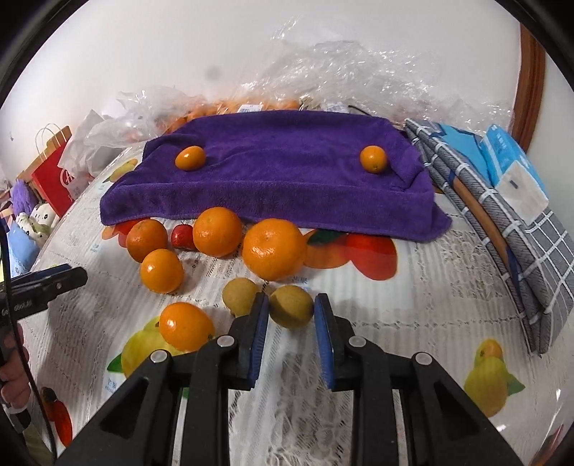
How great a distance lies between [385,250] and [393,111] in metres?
0.304

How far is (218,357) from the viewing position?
68mm

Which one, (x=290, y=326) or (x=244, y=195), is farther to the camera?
(x=244, y=195)

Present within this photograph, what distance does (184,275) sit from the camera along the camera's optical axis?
0.510 feet

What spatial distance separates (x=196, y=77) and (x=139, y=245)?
468 mm

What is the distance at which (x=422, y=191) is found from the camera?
16.9 cm

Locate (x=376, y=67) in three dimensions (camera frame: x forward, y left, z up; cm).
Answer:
(30.3, -16.7, 34.5)

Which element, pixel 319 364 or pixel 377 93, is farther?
pixel 377 93

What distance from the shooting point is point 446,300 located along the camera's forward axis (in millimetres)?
136

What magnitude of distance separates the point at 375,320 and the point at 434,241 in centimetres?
10.1

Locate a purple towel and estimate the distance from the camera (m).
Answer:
(287, 169), 0.244 m

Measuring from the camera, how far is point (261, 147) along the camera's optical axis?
0.279m

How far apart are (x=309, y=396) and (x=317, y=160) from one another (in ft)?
0.777

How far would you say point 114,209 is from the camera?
0.197m

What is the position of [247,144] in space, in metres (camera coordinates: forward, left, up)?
(0.291, 0.063, 0.144)

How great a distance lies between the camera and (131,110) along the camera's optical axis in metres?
0.251

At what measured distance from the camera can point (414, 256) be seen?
0.539ft

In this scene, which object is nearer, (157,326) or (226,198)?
(157,326)

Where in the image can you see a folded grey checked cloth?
(520,229)
